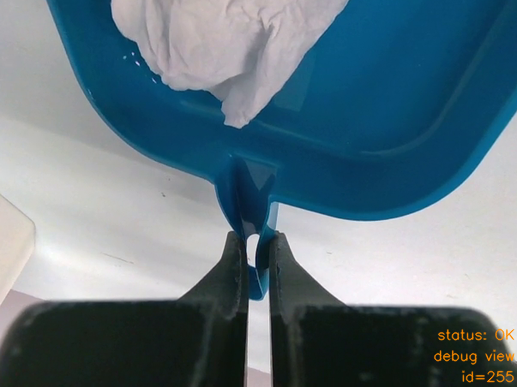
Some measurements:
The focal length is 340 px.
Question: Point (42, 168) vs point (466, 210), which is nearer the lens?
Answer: point (466, 210)

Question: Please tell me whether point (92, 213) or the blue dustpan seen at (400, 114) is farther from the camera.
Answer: point (92, 213)

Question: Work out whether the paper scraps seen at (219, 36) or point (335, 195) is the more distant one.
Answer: point (335, 195)

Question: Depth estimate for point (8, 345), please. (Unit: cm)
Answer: 3.4

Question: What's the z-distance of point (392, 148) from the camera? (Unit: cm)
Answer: 12.0

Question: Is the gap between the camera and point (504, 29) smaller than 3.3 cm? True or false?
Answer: False

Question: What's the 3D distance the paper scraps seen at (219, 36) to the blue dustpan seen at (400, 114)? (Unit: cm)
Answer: 6.6

